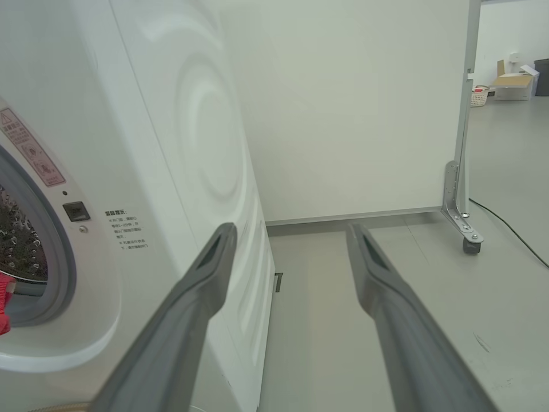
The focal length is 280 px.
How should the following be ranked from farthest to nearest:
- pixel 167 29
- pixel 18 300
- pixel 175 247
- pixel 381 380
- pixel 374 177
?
pixel 374 177 > pixel 381 380 > pixel 18 300 > pixel 167 29 > pixel 175 247

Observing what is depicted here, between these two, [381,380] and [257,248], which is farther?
[257,248]

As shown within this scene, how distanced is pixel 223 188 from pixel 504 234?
939mm

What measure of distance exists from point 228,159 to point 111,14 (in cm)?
30.3

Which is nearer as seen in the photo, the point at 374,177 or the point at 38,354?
the point at 38,354

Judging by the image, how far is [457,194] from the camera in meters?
0.933

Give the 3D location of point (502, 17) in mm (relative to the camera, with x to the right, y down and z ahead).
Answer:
(2242, -1857, 2697)

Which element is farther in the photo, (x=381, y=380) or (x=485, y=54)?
(x=485, y=54)

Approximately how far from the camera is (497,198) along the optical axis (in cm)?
110.0

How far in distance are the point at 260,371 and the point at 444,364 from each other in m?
0.595

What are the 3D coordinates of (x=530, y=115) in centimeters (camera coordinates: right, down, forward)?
(200.4, -71.4, 211.8)

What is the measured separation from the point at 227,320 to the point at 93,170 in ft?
0.913

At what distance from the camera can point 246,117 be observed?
0.888 meters

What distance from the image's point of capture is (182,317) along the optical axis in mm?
68

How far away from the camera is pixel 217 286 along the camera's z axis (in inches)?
3.32

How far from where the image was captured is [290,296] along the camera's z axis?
2.645 ft

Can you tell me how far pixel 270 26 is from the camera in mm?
783

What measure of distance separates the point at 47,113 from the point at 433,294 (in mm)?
846

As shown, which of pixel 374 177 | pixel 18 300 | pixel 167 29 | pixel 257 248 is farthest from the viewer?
pixel 374 177

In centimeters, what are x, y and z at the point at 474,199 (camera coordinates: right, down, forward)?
(82.5, -2.9, 112.4)

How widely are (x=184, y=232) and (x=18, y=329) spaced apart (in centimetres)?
33.1

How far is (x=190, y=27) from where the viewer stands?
0.432 meters

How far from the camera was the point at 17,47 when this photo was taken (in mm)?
223
